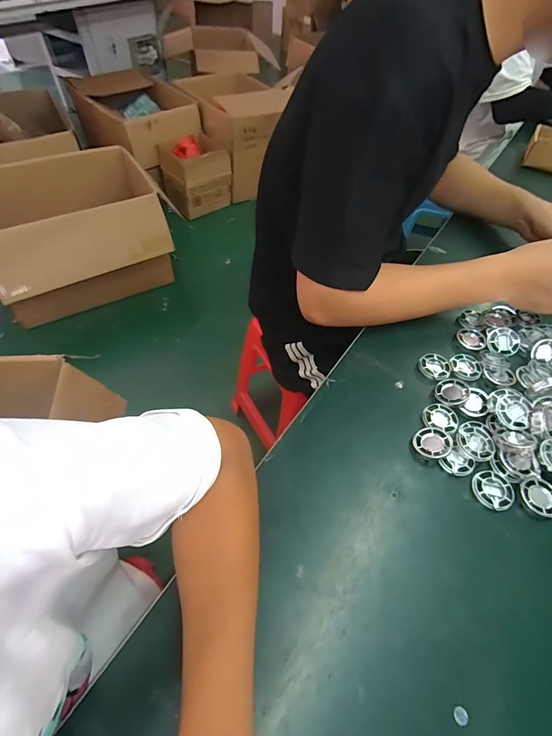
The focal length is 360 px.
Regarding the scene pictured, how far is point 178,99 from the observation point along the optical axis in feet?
6.046

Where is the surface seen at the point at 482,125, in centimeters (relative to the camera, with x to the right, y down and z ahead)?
(69.3, -81.3, 121.5)

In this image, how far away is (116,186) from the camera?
1.401m

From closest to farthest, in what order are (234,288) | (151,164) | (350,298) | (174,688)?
(174,688) → (350,298) → (234,288) → (151,164)

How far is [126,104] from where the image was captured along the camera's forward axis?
77.70 inches

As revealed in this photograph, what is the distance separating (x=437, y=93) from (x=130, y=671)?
57.8cm

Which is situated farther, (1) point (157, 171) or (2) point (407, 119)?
(1) point (157, 171)

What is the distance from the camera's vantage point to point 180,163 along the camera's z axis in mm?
1804

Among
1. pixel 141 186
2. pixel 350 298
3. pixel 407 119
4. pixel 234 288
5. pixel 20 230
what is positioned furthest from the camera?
pixel 234 288

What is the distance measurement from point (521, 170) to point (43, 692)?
4.085 ft

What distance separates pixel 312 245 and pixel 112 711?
0.489 metres

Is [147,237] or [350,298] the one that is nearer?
[350,298]

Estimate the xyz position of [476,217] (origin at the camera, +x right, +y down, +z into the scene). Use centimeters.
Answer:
(38.3, -28.9, 69.4)

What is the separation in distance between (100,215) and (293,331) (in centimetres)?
96.5

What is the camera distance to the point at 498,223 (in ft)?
2.125

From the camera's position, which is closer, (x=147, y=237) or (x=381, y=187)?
(x=381, y=187)

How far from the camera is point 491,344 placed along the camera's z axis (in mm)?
494

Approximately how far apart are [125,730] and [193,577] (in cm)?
11.6

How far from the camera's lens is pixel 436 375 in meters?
0.465

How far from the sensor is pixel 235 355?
4.780 feet

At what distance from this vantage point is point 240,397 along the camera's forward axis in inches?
45.64

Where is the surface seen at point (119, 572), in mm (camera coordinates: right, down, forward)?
(-176, 230, 407)

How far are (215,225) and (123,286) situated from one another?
76.9 cm
